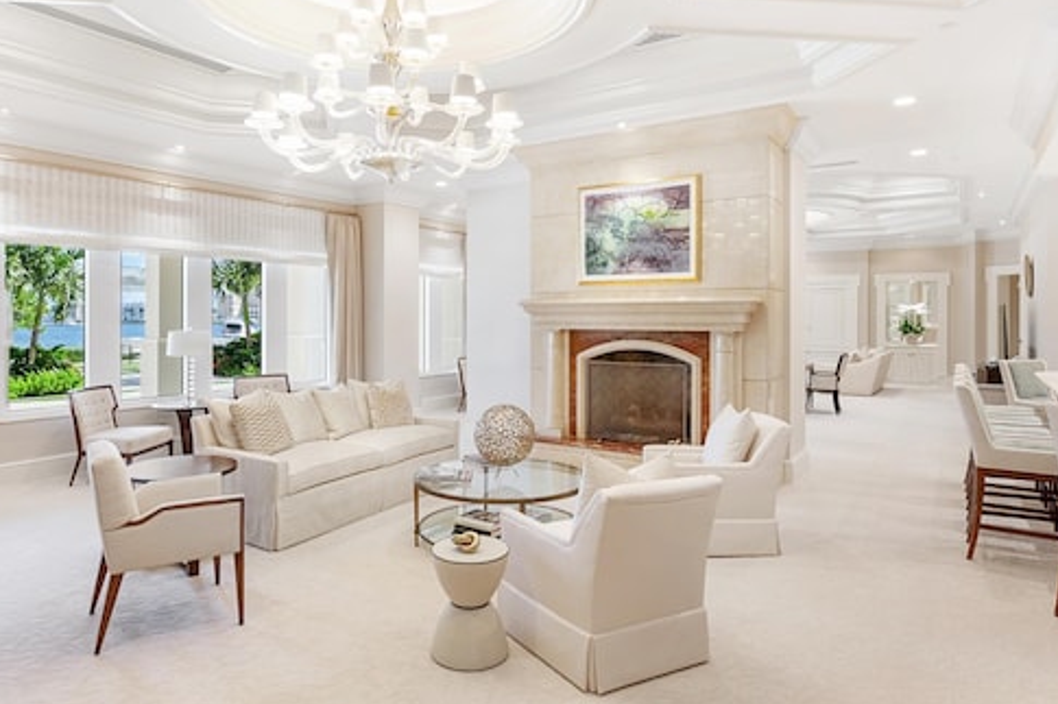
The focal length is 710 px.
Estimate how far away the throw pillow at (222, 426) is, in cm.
480.5
